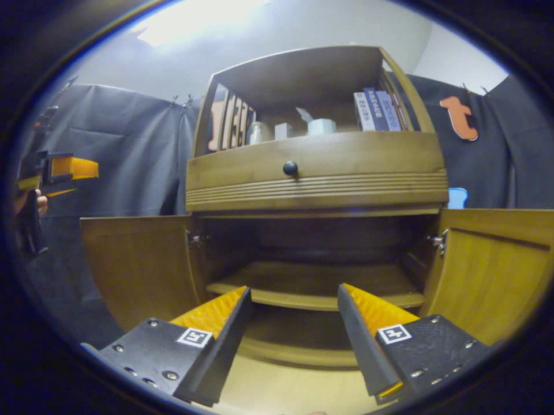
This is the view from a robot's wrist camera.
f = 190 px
So is the spot at pixel (x=304, y=161) further from the camera than 4.6 centimetres, would you say? Yep
So is the spot at pixel (x=183, y=130) further from the camera than 10 centimetres, would you say? Yep
So is the spot at pixel (x=426, y=269) further from the camera than 3.8 centimetres, would you say? Yep
So is the spot at pixel (x=329, y=222) further from the camera than 30 centimetres, would you say? Nope
So is the spot at pixel (x=420, y=197) further from the camera than 3.9 centimetres, would you say? Yep
